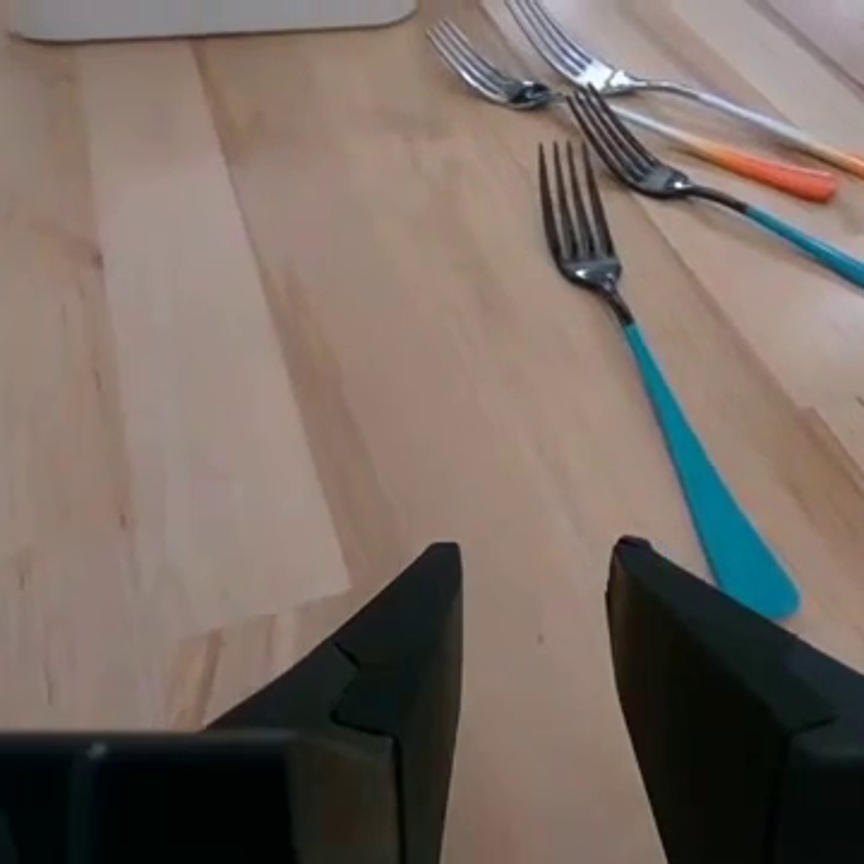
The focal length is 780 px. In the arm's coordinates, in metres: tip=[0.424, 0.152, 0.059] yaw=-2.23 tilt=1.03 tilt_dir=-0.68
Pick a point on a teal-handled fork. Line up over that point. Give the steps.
Teal-handled fork: pixel (651, 361)
Spot straight below the gripper: (504, 738)
Offset right in the image ≈ 0.046 m
Offset up in the image ≈ 0.110 m
Image right, in the arm's axes = (cos(yaw), sin(yaw)) = (cos(-2.23), sin(-2.23)) = (-0.612, -0.790)
Image up, in the arm's axes = (-sin(yaw), cos(yaw)) = (0.790, -0.612)
Move = offset right * image right + offset up * image up = 0.046 * (-0.612, -0.790) + 0.110 * (0.790, -0.612) = (0.059, -0.104) m
Goal = tip + move = (0.424, 0.152) + (0.059, -0.104) = (0.483, 0.048) m
Length of the move = sqrt(0.059^2 + (-0.104)^2) = 0.120 m
Already lined up (within 0.02 m)? 0.120 >= 0.02, so no
